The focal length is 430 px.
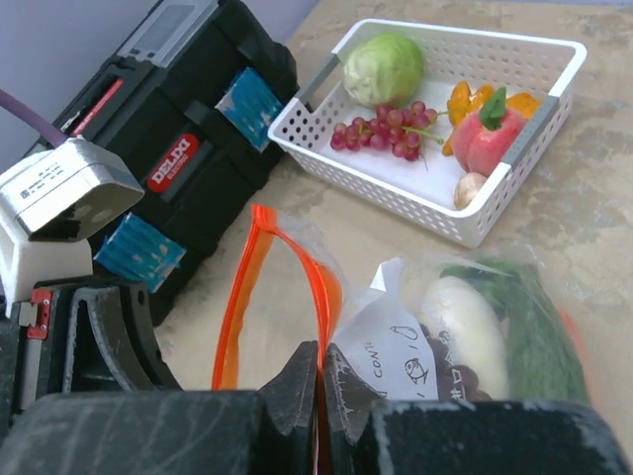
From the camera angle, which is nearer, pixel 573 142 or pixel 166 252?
pixel 573 142

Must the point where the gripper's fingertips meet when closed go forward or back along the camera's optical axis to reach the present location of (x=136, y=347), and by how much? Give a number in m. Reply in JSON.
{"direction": "forward", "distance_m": 0.060}

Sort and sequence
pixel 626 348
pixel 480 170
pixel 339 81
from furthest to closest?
pixel 339 81, pixel 480 170, pixel 626 348

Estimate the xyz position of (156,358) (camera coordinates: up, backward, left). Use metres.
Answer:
(-0.061, -0.216, 0.080)

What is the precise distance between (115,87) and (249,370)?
14.62 inches

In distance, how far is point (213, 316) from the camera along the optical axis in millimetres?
552

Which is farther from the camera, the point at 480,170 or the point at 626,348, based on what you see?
the point at 480,170

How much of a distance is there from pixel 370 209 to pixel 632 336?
0.29 meters

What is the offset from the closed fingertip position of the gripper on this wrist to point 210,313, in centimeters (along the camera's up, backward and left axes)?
(-6.0, -41.2, 13.8)

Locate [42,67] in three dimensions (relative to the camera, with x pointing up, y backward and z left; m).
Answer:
(0.227, -0.578, 0.367)

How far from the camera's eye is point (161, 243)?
50.9 cm

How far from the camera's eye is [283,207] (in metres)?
0.59

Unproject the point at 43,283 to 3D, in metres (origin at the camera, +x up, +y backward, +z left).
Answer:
(-0.019, -0.181, 0.115)

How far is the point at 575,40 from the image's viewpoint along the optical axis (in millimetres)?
497

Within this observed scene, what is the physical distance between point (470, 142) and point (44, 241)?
14.42 inches

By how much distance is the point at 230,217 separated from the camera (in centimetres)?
60.7

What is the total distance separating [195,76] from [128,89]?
7.8 centimetres

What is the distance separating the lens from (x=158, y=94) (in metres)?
0.48

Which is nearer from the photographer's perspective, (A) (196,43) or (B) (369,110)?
(A) (196,43)

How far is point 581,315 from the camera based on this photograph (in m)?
0.36

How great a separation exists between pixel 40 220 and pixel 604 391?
0.39m

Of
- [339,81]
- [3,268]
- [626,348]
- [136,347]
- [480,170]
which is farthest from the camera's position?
[339,81]

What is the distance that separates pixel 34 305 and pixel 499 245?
38.5 centimetres

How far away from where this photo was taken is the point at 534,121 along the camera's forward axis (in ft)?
1.22

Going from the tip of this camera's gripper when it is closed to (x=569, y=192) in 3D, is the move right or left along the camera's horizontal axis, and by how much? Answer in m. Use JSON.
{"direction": "right", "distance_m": 0.247}

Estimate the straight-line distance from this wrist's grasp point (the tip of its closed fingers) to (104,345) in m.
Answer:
0.10

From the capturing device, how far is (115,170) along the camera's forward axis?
0.623ft
